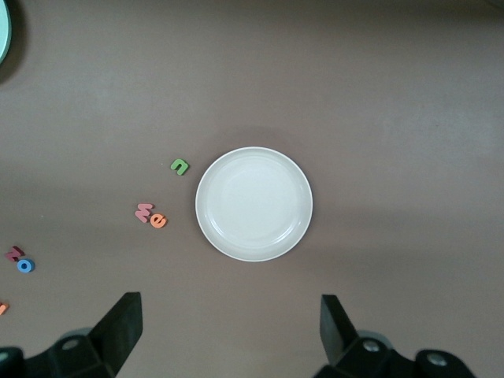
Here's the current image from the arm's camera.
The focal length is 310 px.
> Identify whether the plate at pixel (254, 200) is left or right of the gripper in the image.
Right, as far as I can tell.
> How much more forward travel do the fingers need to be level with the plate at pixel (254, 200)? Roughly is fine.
About 37 cm, forward only.
